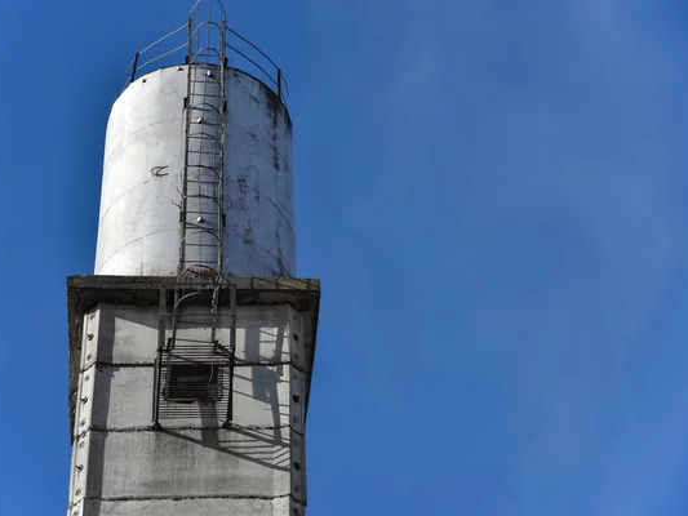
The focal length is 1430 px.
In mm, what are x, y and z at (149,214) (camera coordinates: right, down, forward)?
(-3631, -806, 26504)

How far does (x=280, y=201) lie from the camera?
2797 centimetres

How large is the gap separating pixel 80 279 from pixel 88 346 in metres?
1.22

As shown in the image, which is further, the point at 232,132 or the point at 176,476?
the point at 232,132

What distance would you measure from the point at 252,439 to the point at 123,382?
2456 millimetres

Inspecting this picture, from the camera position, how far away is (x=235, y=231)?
26.5 metres

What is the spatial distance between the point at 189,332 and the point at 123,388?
1548 millimetres

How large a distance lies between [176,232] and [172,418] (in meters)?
3.90

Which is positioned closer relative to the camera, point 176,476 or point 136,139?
point 176,476

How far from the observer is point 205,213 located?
2645 cm

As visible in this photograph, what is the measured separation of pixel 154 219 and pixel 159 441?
4.68 m

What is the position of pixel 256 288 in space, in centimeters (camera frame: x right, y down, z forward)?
(-156, 54, 2531)

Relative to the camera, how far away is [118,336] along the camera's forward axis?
2491 centimetres

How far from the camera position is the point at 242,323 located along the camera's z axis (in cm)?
2525

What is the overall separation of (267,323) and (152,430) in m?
2.95

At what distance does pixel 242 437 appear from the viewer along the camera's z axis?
78.3 feet

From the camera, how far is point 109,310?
25.2m

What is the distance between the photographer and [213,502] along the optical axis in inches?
906

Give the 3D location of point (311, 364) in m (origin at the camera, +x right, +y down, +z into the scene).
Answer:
(-0.60, 1.97, 26.31)

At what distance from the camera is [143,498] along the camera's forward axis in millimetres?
22993
